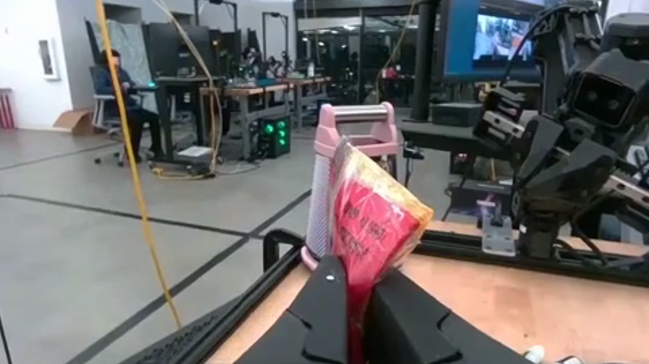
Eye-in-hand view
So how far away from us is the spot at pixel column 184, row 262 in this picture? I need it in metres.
Roughly 2.537 metres.
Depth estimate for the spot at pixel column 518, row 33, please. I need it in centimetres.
Roughly 119.1 centimetres.
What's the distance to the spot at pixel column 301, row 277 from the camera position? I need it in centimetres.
Roughly 66.3 centimetres.
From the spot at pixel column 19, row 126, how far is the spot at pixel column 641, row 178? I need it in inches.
Roughly 290.8 inches.
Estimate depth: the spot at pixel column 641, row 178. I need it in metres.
Roughly 0.386 metres.
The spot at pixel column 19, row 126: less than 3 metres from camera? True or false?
False.
